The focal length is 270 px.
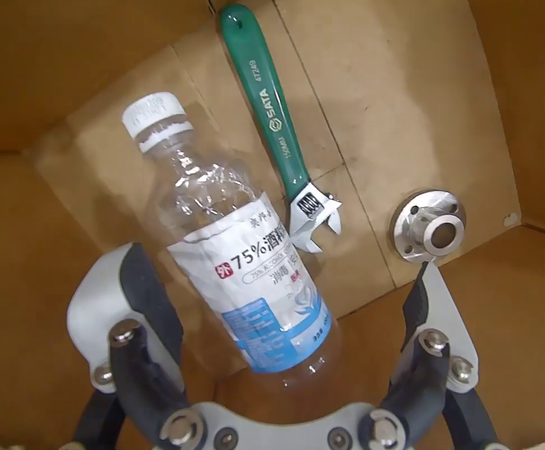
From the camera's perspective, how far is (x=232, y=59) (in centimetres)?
15.9

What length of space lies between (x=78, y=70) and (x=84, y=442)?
15.5 cm

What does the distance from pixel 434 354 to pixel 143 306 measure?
88 millimetres

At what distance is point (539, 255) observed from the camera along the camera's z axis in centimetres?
16.3

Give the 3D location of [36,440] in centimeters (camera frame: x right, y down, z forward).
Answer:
(-9.0, 8.1, 9.0)

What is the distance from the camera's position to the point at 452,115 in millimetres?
176

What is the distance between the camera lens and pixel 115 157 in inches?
6.92

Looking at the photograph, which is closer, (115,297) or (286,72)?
(115,297)

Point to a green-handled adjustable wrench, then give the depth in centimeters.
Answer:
[273, 120], 16.6 centimeters

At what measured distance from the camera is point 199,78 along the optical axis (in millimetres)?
166

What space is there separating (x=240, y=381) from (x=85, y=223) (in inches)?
6.50

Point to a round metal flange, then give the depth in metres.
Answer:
(430, 230), 0.172 metres

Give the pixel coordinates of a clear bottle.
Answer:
(241,244)

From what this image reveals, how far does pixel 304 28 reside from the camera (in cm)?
16.1

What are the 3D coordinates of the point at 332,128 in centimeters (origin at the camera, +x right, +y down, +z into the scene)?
(3.9, -6.2, 17.7)

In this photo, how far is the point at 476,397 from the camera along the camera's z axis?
0.065 m

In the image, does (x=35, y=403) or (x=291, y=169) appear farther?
(x=291, y=169)

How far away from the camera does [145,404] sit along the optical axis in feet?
0.196

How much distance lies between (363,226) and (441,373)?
140 mm

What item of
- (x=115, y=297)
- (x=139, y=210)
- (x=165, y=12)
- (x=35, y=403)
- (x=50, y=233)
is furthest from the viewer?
(x=139, y=210)
